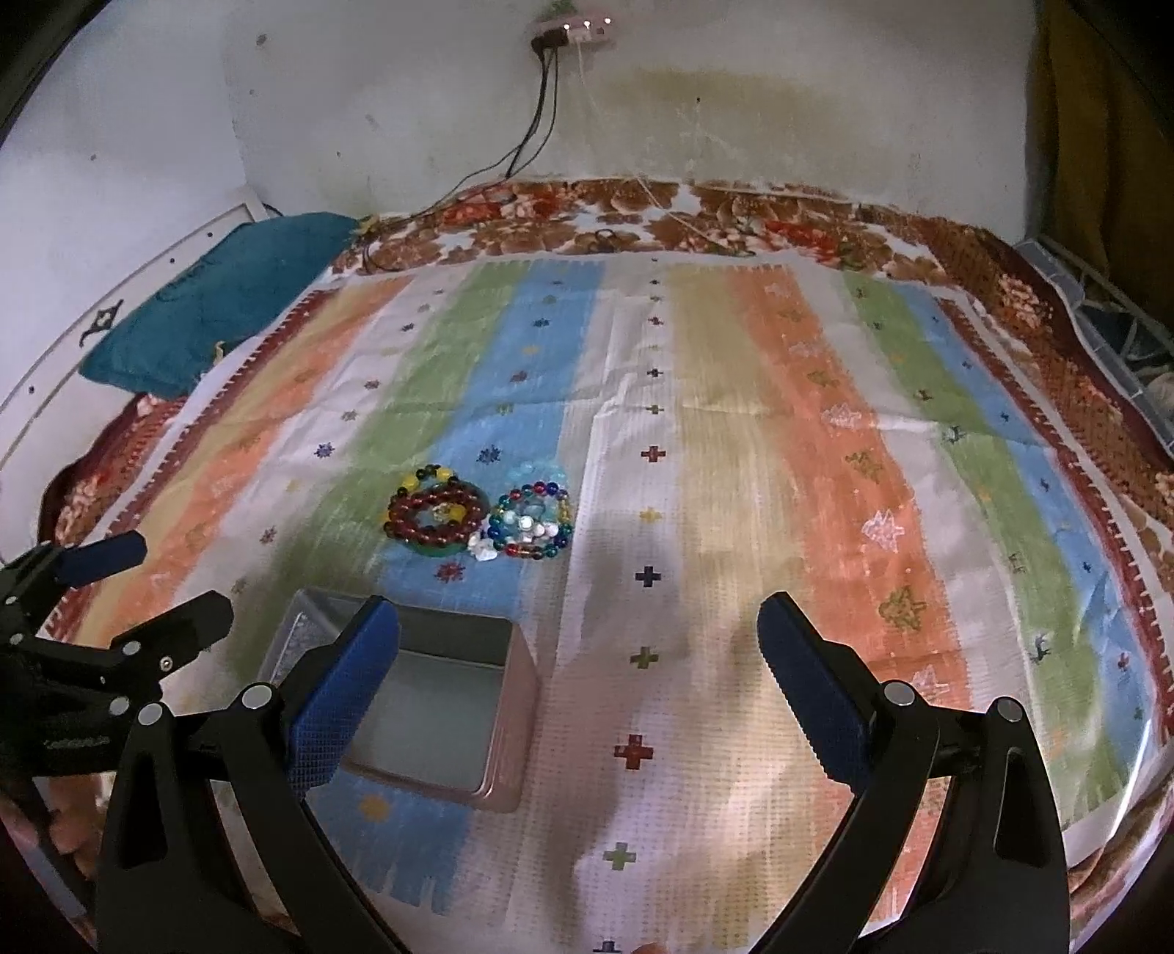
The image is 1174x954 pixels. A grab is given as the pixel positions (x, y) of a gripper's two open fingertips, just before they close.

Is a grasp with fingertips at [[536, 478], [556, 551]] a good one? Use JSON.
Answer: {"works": true}

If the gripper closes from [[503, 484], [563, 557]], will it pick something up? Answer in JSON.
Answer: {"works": true}

